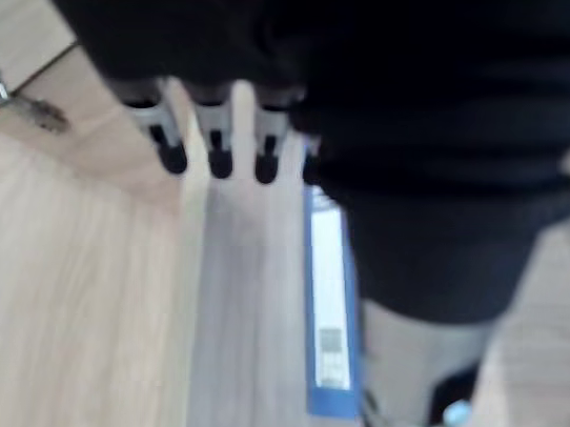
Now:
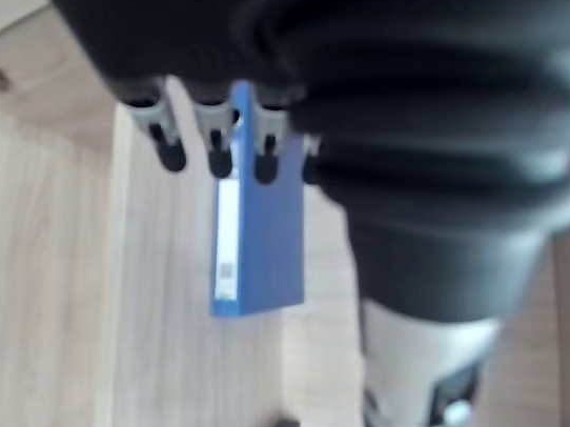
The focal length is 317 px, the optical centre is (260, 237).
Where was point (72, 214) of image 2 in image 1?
[119, 270]
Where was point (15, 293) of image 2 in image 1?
[47, 365]
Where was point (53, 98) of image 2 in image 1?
[111, 142]
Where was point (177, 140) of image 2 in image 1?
on the gripper
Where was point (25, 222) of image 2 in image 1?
[69, 279]
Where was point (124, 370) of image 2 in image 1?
out of view
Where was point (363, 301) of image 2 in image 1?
on the gripper
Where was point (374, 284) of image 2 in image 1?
on the gripper
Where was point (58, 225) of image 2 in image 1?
[104, 283]
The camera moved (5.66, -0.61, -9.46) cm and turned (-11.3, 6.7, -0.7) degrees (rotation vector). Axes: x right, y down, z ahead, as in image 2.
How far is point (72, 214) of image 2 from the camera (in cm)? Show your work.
Same point in image 1: (119, 270)
Lens distortion: small
With the camera's turn undone = (119, 270) rotated by (11.3, -6.7, 0.7) degrees = (72, 205)
Shift in y = 205 − 214 = -9 px, too small to triangulate
Estimated depth ≈ 59.6 cm
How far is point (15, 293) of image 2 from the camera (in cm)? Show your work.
Same point in image 1: (47, 365)
Lens distortion: small
With the camera's turn undone = (47, 365) rotated by (11.3, -6.7, 0.7) degrees = (2, 302)
Shift in x = 2 − 15 = -13 px
Pixels from centre = 2 − 260 = -258 px
Depth = (focal length × move right − pixels from centre × move ahead) ÷ shift = (317 × 5.66 − (-258) × (-9.46)) ÷ (-13) = (1794.22 − 2440.68) ÷ (-13) = -646.46 ÷ (-13) = 49.7 cm
